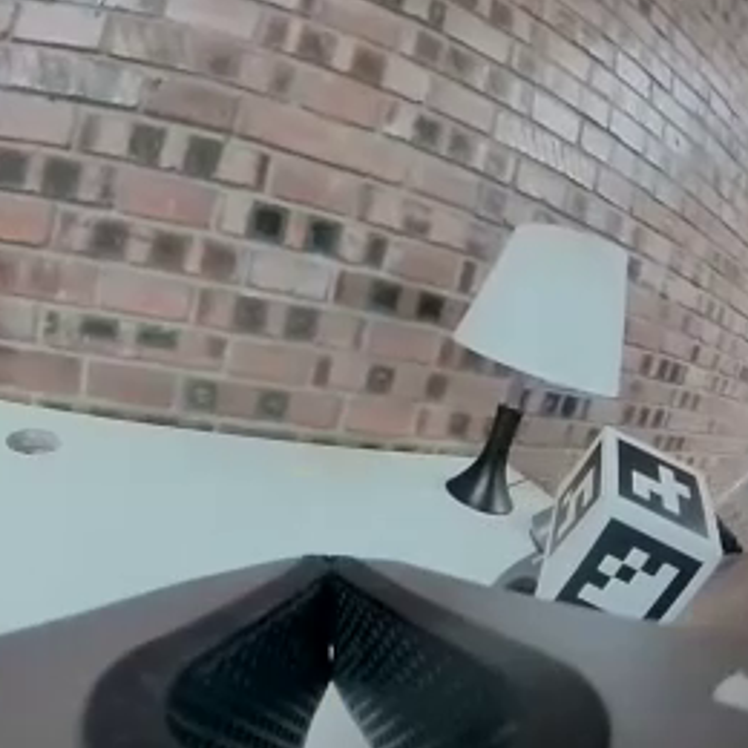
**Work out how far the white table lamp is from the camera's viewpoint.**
0.441 meters.

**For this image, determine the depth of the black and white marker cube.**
0.154 meters.

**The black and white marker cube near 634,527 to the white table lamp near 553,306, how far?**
0.333 meters.

